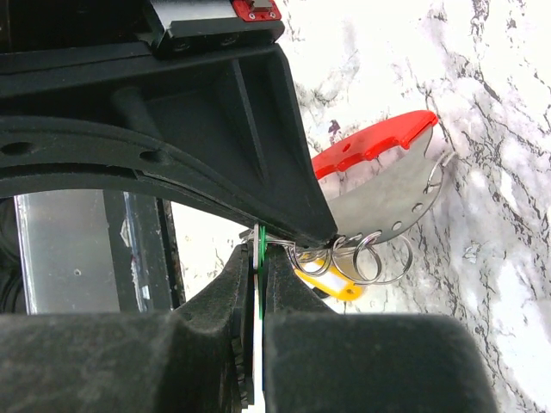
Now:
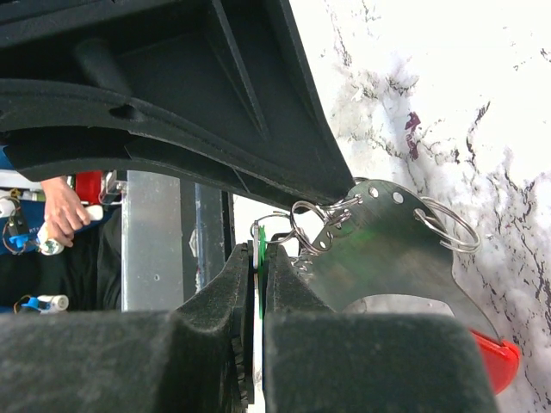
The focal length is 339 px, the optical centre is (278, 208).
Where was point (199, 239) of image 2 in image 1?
[131, 229]
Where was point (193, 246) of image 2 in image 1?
[125, 236]
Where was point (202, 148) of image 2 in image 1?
moved
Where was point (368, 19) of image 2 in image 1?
[294, 39]
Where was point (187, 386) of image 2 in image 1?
on the gripper
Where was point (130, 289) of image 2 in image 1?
[39, 289]
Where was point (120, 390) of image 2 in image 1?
on the gripper
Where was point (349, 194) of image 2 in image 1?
moved
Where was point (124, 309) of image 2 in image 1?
[32, 311]
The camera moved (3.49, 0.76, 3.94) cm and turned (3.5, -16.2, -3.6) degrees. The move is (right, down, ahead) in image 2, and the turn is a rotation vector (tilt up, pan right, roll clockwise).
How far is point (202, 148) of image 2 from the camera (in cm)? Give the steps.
Same point in image 1: it moved, so can't triangulate
Depth by eye: about 10.7 cm
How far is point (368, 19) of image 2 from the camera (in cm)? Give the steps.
Same point in image 1: (294, 39)
Lens distortion: small
Corrected for the turn = (294, 39) rotated by (-3.5, 16.2, 3.6) degrees = (403, 60)
Parallax in y = 60 - 19 = 41 px
Pixels from centre = 60 - 208 = -148 px
Depth = (focal length * move down - pixels from centre * move ahead) / parallax = (339 * 0.76 - (-148) * 3.94) / 41 = (257.64 - (-583.12)) / 41 = 840.76 / 41 = 20.5 cm
